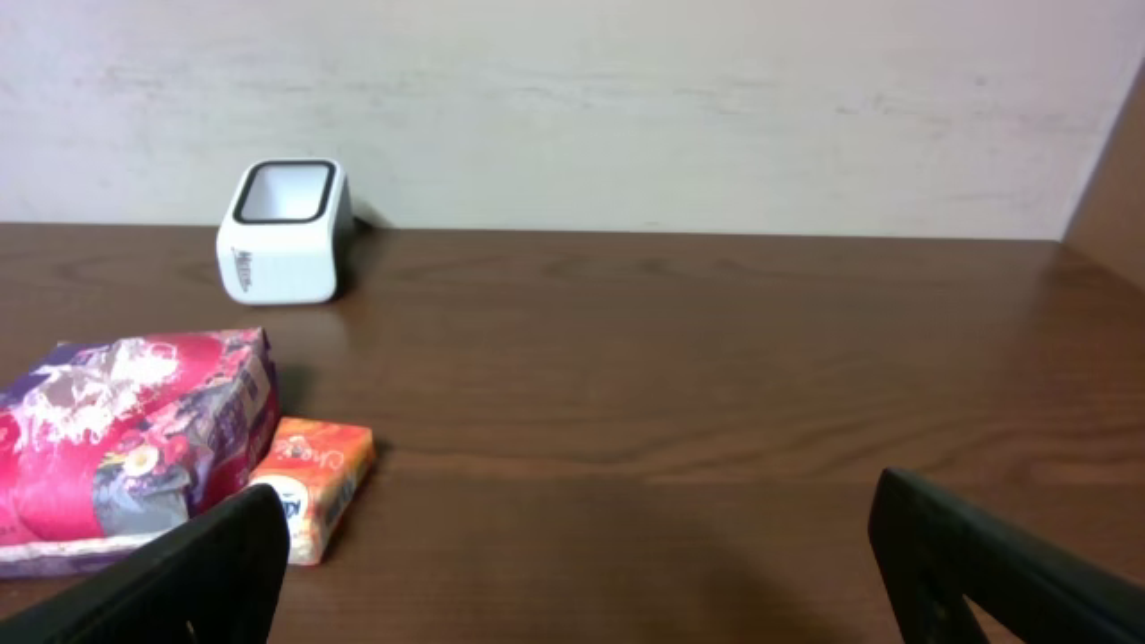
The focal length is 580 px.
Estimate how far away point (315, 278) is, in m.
0.448
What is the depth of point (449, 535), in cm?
28.0
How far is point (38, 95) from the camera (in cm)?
52.7
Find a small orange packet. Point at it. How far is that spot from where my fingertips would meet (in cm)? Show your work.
Where the fingertips would meet: at (566, 533), depth ≈ 9.5 cm
Small orange packet: at (315, 464), depth ≈ 27.7 cm
Ahead = object depth - fingertip depth = 27.7 - 9.5 = 18.2 cm
Right of the fingertips ≈ -12.0 cm
Down from the fingertips ≈ 3.4 cm
Straight-line distance = sqrt(ahead^2 + right^2 + down^2) = sqrt(18.2^2 + (-12.0)^2 + 3.4^2) = 22.1 cm
